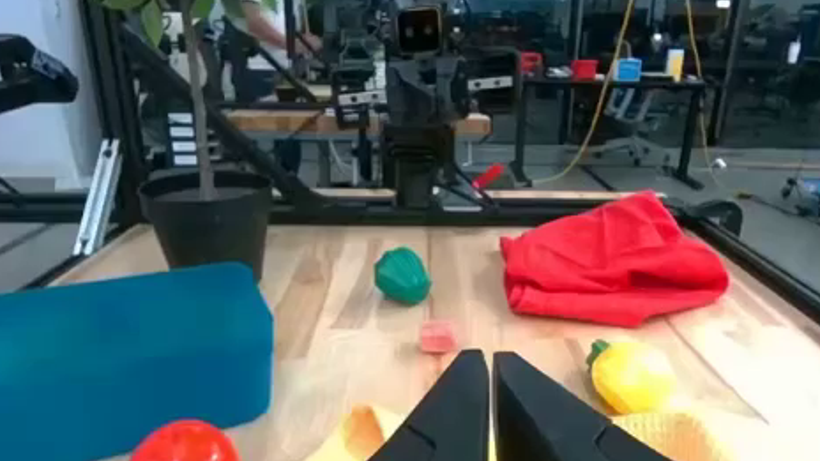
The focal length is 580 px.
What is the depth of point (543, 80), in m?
4.077
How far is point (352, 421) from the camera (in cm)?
33.8
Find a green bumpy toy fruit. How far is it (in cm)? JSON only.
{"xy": [402, 276], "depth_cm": 52.0}
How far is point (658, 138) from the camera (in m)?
5.002
